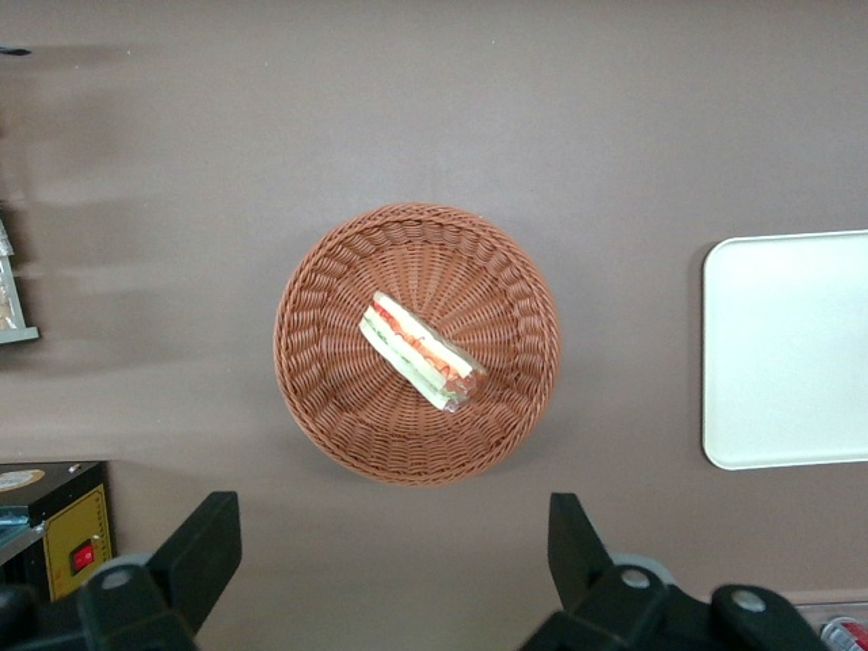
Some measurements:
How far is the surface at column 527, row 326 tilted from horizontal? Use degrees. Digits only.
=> 59
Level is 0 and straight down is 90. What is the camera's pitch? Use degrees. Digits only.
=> 84
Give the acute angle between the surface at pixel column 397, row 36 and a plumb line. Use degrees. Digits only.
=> 90
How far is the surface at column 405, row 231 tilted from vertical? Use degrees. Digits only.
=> 30
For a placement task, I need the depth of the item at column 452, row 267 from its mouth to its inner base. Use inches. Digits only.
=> 1.8
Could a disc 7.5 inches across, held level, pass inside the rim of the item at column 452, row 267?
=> Yes.
